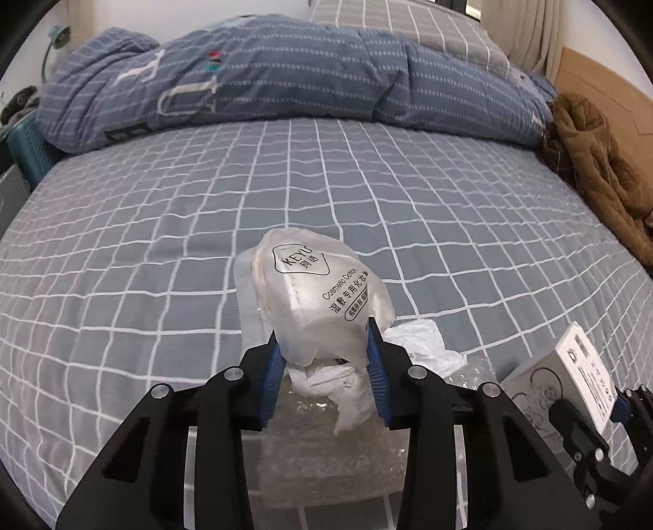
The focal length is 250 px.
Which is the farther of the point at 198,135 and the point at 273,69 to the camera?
the point at 198,135

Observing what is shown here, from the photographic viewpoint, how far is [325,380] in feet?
0.363

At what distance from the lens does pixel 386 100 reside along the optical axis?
1.420 feet

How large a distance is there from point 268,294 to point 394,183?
0.887 ft

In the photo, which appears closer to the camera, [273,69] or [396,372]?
[396,372]

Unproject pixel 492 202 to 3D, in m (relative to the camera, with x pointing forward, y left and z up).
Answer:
(0.317, -0.262, 0.103)

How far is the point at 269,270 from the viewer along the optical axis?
0.361 ft

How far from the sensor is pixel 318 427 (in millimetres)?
128

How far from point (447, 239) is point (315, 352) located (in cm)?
20.7

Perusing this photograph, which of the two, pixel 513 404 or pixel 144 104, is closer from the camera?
pixel 513 404

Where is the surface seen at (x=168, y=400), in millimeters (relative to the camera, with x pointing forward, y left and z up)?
(60, 49, -42)

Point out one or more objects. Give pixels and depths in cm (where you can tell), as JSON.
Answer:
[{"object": "rolled blue duvet", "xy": [265, 73], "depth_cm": 36.4}, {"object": "white plastic cosmetic-cotton bag", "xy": [314, 298], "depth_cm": 10.1}, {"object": "crumpled white tissue", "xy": [420, 343]}, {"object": "grey checked sheet", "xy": [407, 204], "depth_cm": 28.4}]

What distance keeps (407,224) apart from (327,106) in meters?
0.346

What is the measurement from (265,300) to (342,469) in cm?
10.6

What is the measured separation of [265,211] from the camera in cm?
25.6

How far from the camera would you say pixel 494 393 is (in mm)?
61

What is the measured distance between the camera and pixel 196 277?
0.192 m

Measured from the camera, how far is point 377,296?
12.2cm
